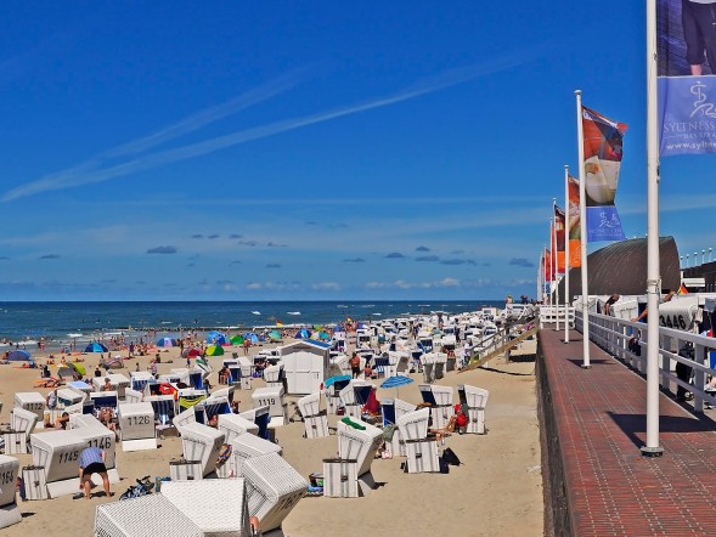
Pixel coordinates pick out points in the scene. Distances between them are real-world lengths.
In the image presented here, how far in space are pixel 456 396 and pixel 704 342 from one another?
1907 cm

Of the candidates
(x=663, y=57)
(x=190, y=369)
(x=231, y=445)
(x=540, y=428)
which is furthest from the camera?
(x=190, y=369)

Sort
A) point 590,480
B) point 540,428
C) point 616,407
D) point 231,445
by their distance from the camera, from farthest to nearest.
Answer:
point 540,428 → point 231,445 → point 616,407 → point 590,480

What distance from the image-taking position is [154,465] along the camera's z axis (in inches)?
822

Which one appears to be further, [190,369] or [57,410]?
[190,369]

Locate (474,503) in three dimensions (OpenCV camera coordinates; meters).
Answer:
(1.76, 3.59, 16.23)

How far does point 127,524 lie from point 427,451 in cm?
1037

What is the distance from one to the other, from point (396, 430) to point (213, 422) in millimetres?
4796

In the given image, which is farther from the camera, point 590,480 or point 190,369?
point 190,369

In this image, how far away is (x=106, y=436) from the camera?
60.1 feet

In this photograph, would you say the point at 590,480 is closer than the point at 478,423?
Yes

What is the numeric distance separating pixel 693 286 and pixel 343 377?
16.4m

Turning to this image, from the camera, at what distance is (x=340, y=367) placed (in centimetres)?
3978

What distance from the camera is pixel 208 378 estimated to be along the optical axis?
43.9m

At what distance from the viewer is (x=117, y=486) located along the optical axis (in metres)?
18.4

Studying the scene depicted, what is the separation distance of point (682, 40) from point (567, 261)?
18090 millimetres

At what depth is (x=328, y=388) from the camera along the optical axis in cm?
3075

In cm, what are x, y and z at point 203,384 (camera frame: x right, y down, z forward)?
(-485, 365, 3284)

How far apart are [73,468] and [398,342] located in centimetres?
3888

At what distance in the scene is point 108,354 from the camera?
61255 mm

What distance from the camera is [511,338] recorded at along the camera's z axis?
65.6 meters

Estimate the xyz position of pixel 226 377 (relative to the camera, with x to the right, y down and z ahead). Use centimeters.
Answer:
(-461, 382, 3678)

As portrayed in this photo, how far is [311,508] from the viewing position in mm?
15803
